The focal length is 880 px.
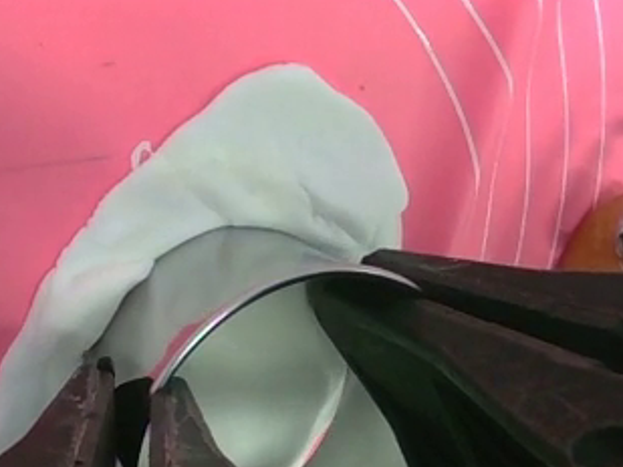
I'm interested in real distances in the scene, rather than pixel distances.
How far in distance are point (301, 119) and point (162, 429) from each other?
8.3 centimetres

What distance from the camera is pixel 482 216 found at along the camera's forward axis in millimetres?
214

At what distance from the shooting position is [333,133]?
179 mm

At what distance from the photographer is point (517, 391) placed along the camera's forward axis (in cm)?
12.4

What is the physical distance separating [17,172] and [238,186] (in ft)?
0.139

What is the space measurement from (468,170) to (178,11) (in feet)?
0.268

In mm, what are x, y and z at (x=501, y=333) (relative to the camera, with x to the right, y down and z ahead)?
(28, 15, 139)

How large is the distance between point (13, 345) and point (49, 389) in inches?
0.45

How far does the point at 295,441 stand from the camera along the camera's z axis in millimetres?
190

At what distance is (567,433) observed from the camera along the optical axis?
0.113 meters

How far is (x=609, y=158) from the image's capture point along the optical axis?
0.764ft

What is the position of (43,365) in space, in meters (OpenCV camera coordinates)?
(-0.050, 0.025, 0.157)

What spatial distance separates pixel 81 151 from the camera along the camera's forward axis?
15.1 cm

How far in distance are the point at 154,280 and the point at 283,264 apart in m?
0.027

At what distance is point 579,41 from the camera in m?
0.213

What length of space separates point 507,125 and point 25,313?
11.7 centimetres

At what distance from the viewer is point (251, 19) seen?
0.534 ft

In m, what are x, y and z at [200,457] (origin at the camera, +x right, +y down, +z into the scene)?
(-0.013, 0.026, 0.098)
